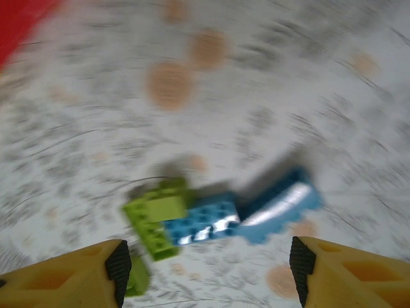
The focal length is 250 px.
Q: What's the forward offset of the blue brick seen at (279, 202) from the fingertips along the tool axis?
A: roughly 7.3 cm
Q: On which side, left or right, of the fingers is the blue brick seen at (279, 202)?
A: right
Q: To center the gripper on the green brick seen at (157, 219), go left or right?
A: left
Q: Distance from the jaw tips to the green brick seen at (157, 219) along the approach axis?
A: roughly 9.0 cm
